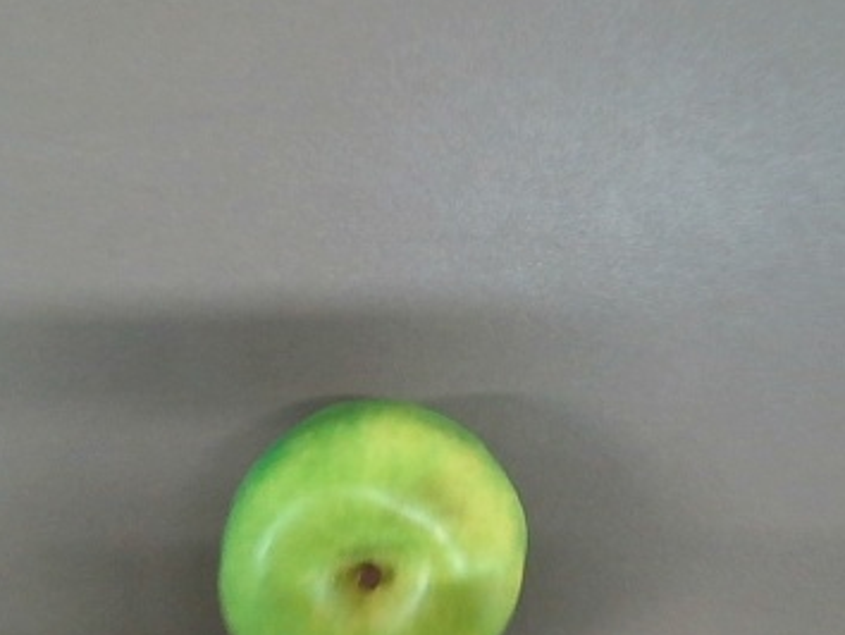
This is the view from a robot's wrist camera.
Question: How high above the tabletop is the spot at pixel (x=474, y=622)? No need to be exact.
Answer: About 0.05 metres

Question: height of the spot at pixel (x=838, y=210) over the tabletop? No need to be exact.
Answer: About 0.00 metres

